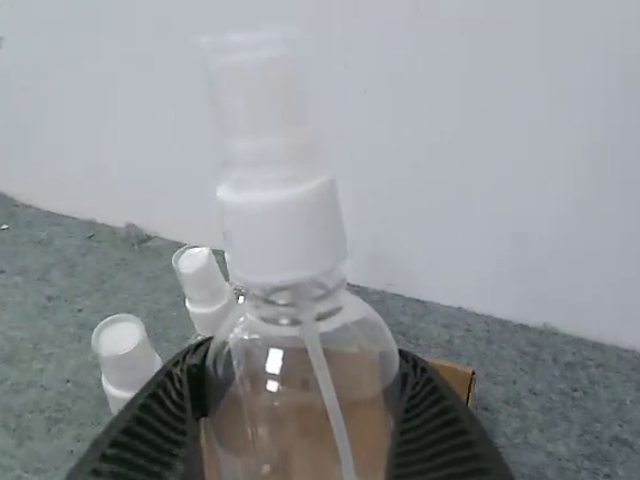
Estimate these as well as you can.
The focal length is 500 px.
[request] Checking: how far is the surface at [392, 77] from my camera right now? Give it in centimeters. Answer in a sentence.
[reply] The surface at [392, 77] sits 35.3 centimeters from the camera.
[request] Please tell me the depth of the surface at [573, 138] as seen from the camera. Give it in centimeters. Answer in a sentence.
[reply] The surface at [573, 138] appears at a camera distance of 31.7 centimeters.
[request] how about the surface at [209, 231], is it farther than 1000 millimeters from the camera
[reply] no
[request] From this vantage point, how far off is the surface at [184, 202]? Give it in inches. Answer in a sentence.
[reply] The distance between the lens and the surface at [184, 202] is 19.3 inches.
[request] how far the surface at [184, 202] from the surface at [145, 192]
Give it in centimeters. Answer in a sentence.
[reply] The Euclidean distance from the surface at [184, 202] to the surface at [145, 192] measures 4.7 centimeters.
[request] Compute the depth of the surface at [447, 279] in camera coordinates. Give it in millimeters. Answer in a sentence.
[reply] In this image, the depth of the surface at [447, 279] is roughly 411 millimeters.
